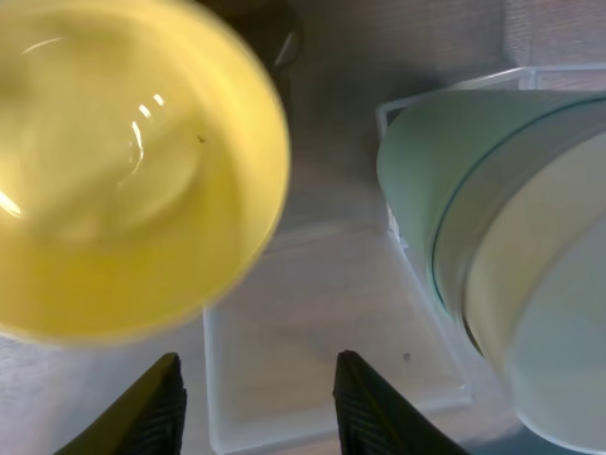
Seen from the camera, which is farther off, the surface at [227, 272] or the surface at [142, 373]?

surface at [142, 373]

Compute the depth of the surface at [150, 426] in camera coordinates. Give it in centimetres. Roughly is fine.

7

At what distance from the camera does the surface at [539, 287] appear (centimetres)? Roughly is fine.

9

